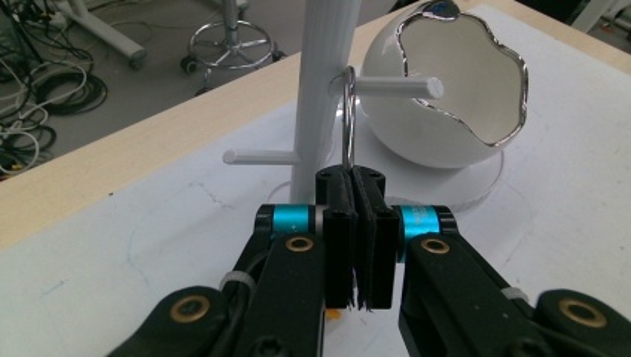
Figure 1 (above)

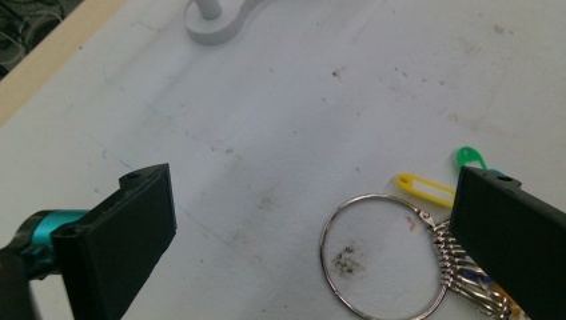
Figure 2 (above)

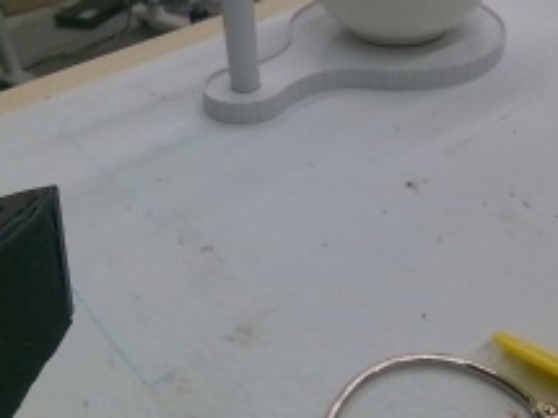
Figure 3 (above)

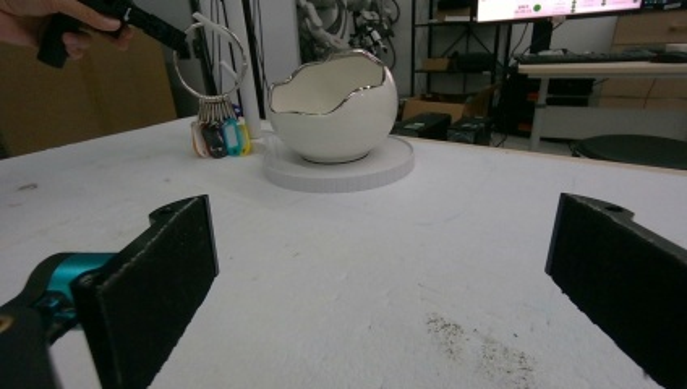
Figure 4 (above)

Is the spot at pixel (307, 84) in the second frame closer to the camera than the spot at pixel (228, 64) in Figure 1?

Yes

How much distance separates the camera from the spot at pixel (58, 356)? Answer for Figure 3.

9.1 inches

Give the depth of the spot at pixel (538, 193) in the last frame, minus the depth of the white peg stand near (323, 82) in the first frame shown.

6.4 inches

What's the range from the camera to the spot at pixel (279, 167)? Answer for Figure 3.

12.8 inches

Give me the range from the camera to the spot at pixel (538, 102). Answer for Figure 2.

8.9 inches

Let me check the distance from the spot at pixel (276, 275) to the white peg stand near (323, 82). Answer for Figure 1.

3.9 inches

